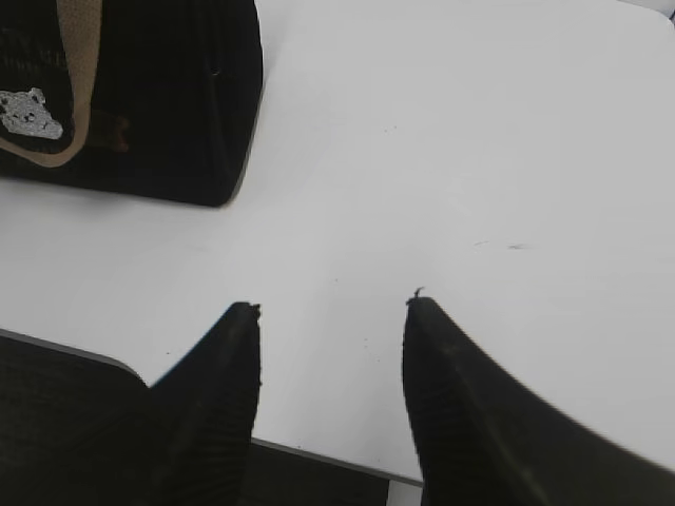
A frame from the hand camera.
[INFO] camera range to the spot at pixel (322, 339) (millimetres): 346
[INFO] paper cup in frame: no
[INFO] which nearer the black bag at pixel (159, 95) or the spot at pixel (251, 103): black bag at pixel (159, 95)
